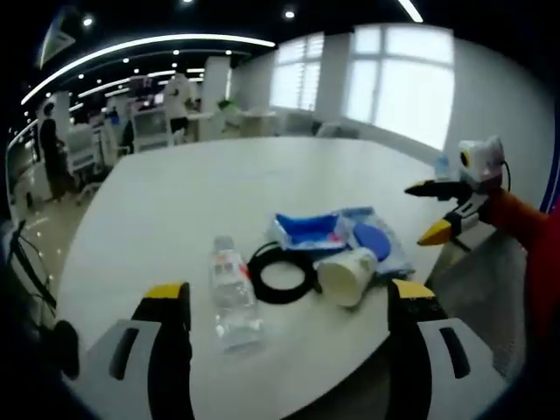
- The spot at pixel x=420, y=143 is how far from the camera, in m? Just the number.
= 1.824
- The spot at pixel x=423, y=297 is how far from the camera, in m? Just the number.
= 0.072
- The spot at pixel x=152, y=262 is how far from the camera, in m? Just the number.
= 0.251
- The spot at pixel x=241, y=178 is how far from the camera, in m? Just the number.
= 0.583
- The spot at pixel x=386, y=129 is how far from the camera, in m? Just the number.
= 2.177
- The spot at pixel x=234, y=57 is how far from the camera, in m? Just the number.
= 4.370
